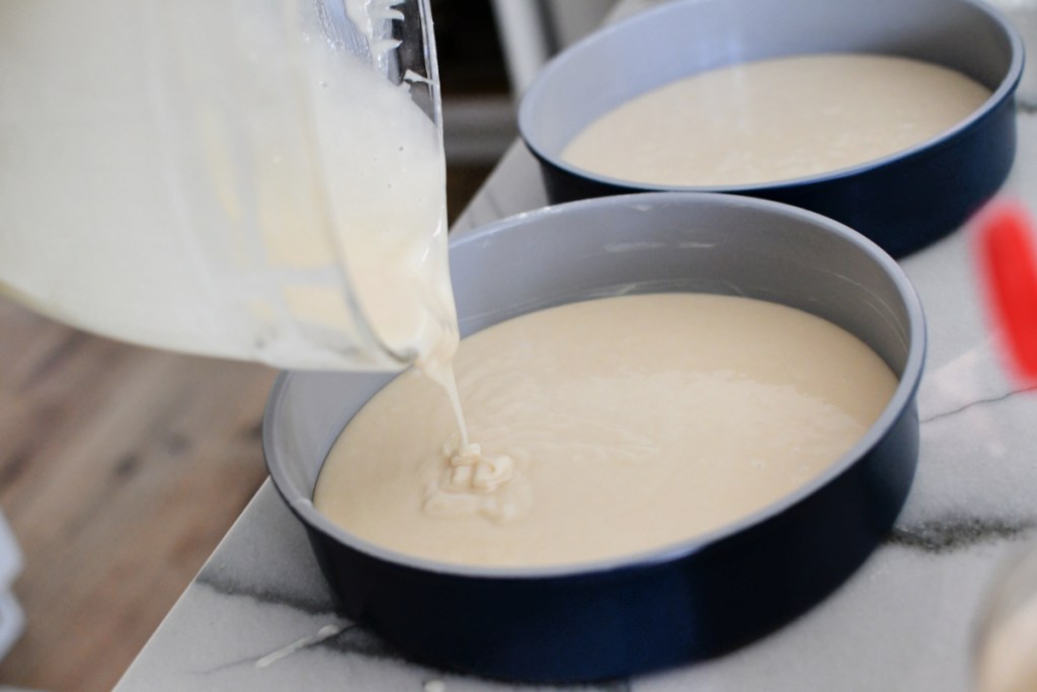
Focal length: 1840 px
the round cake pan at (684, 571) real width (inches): 9.8
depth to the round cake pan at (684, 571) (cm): 66.5
